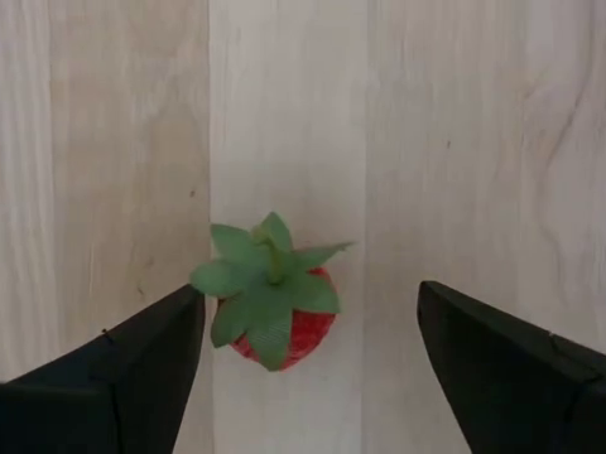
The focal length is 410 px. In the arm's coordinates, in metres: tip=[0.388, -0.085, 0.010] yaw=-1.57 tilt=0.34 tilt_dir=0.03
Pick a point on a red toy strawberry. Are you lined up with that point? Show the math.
Red toy strawberry: pixel (275, 300)
Going straight down, the gripper lands at: (309, 298)
Gap right in the picture ≈ -0.009 m
Gap up in the picture ≈ 0.001 m
Picture right, in the arm's axes = (cos(yaw), sin(yaw)) = (cos(-1.57), sin(-1.57)) = (0.001, -1.000)
Picture up, in the arm's axes = (-sin(yaw), cos(yaw)) = (1.000, 0.001)
Move = gap right × picture right + gap up × picture up = -0.009 × (0.001, -1.000) + 0.001 × (1.000, 0.001) = (0.001, 0.009) m
New position = tip + move = (0.388, -0.085) + (0.001, 0.009) = (0.389, -0.076) m
Length of the move = √(0.001² + 0.009²) = 0.009 m
Lined up (within 0.02 m)? 0.009 < 0.02, so yes
